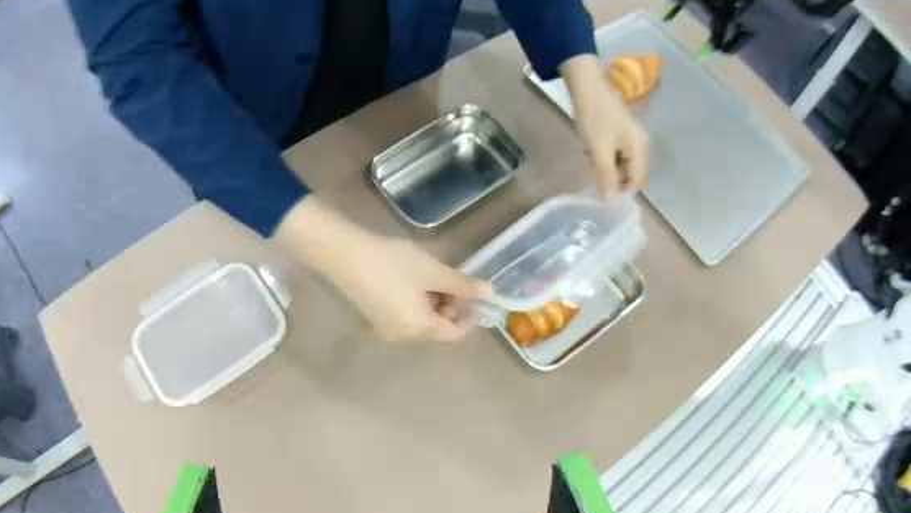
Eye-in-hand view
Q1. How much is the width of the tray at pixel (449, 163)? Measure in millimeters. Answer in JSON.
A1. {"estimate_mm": 121}

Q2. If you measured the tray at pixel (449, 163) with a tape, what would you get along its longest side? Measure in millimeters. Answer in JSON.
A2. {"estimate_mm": 183}

